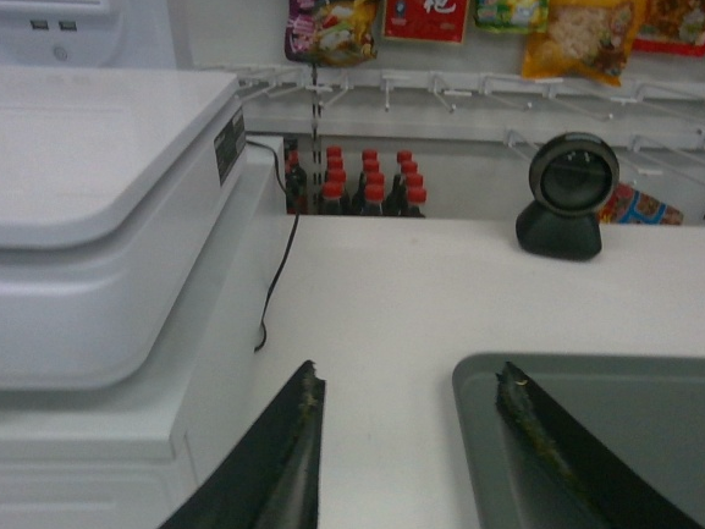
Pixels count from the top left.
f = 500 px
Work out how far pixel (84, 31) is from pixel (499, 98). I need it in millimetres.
758mm.
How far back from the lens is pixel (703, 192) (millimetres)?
1077mm.
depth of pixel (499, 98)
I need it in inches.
38.8in.
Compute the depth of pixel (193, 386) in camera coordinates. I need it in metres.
0.225m.
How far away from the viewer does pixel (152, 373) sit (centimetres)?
22.1cm.
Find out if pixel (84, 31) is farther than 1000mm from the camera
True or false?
False.
